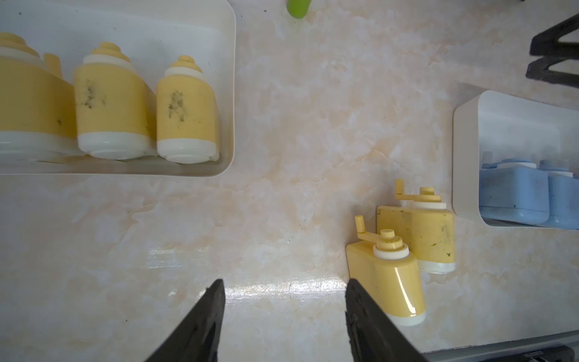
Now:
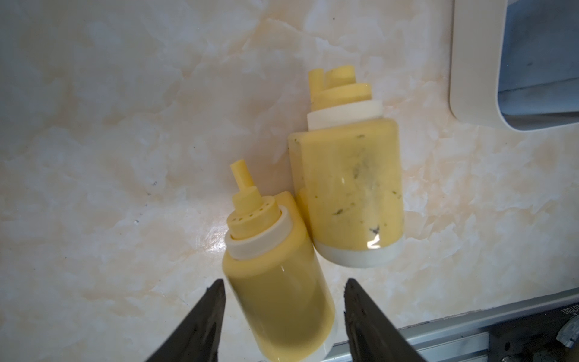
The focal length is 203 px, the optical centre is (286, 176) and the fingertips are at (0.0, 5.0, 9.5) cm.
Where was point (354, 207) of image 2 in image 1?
[441, 243]
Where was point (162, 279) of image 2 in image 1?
[292, 284]
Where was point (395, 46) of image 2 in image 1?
[428, 173]
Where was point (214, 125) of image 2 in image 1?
[342, 194]
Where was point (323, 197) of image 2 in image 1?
[425, 237]
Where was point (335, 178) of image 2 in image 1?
[433, 230]
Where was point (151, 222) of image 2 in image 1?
[296, 243]
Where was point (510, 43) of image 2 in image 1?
[481, 186]
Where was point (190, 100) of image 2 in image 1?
[333, 178]
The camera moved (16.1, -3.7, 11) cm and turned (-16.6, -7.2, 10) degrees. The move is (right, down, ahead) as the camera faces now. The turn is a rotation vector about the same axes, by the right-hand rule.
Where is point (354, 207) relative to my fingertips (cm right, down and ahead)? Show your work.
In image 1: (441, 243)
Lens distortion: small
Without the rotation = (441, 243) rotated by (16.6, 7.2, -10) degrees = (484, 154)
Disparity in x = 484 − 354 = 130 px
Pixels from centre = 484 − 286 = 198 px
Depth = (focal length × move right − pixels from centre × move ahead) / disparity = (203 × 16.1 − 198 × 11) / 130 = (3268.3 − 2178) / 130 = 1090.3 / 130 = 8.4 cm
Right of the camera = (x − centre x) × depth / focal length = (354 − 286) × 8.4 / 203 = 2.8 cm
Down from the camera = (y − centre y) × depth / focal length = (207 − 176) × 8.4 / 203 = 1.3 cm
From the fingertips = (right, down, depth) − fingertips = (2.8, 1.3, 8.4) − (0.0, 5.0, 9.5) = (2.8, -3.7, -1.1) cm
Would closing now pinch that exact spot? no
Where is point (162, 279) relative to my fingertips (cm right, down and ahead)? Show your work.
In image 1: (292, 284)
Lens distortion: small
Without the rotation = (292, 284) rotated by (16.6, 7.2, -10) degrees = (328, 214)
Disparity in x = 328 − 162 = 166 px
Pixels from centre = 328 − 286 = 42 px
Depth = (focal length × move right − pixels from centre × move ahead) / disparity = (203 × 16.1 − 42 × 11) / 166 = (3268.3 − 462) / 166 = 2806.3 / 166 = 16.9 cm
Right of the camera ≈ -10.3 cm
Down from the camera ≈ 8.1 cm
From the fingertips = (right, down, depth) − fingertips = (-10.3, 8.1, 16.9) − (0.0, 5.0, 9.5) = (-10.3, 3.1, 7.4) cm
Would closing now pinch that exact spot? no
